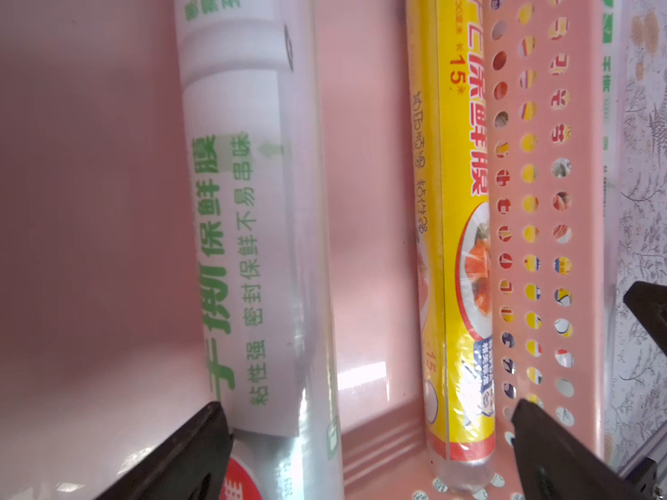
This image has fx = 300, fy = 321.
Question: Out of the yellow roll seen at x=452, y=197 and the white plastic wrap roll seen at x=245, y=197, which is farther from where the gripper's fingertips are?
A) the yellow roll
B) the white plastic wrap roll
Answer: A)

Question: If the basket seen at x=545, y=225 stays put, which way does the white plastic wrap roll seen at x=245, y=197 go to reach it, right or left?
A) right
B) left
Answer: A)

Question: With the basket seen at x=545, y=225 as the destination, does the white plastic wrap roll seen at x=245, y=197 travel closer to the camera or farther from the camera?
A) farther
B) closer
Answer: A)

